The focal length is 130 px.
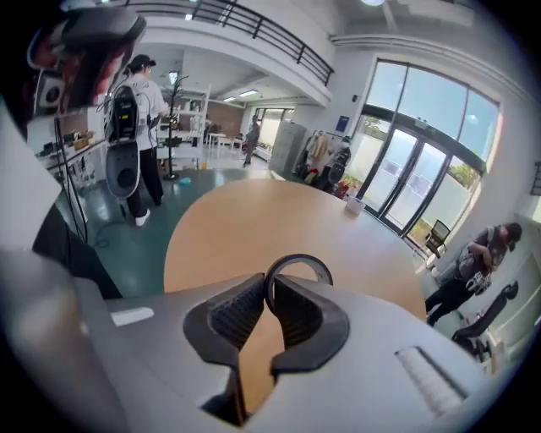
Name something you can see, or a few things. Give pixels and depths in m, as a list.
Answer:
- round wooden tabletop (254, 216): 0.429 m

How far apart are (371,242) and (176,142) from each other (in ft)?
13.585

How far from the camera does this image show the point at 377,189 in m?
2.764

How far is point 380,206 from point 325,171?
6.106 ft

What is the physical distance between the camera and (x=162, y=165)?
226.4cm

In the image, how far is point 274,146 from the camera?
14.019 ft

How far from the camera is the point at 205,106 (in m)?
1.741

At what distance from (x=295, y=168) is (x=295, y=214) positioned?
3.911 meters

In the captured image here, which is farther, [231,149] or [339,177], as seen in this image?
[231,149]

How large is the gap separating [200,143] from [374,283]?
3095 mm

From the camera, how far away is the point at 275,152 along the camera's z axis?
4282mm

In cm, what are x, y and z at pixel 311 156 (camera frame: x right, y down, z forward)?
(112.6, -157.8, 331.5)

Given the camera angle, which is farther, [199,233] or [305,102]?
[305,102]

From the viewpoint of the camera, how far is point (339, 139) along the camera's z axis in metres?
2.872

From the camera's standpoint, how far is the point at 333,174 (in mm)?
2462

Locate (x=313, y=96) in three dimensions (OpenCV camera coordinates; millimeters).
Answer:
(1105, -3049, 2590)

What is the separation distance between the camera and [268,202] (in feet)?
1.748

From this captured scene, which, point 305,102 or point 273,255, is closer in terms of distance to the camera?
point 273,255
